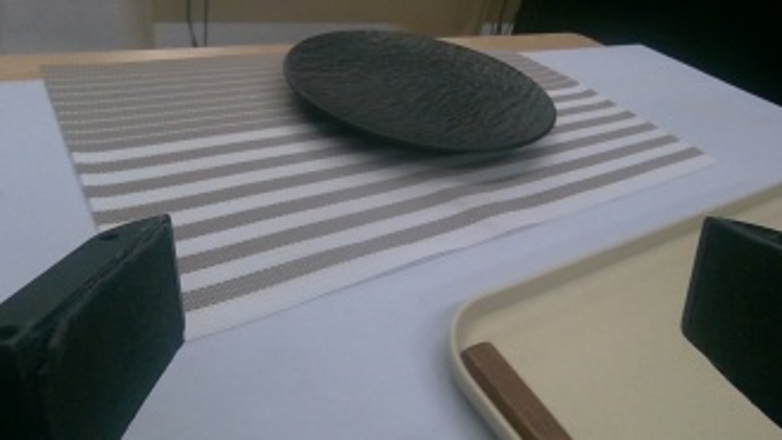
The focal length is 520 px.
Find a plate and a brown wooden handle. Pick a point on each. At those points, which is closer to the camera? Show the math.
Plate: pixel (421, 89), depth ≈ 41.8 cm
Brown wooden handle: pixel (533, 426), depth ≈ 18.3 cm
Depths: 18.3 < 41.8
Closer to the camera: brown wooden handle
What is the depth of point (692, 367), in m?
0.24
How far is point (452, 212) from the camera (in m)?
0.30
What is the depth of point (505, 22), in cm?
197.2
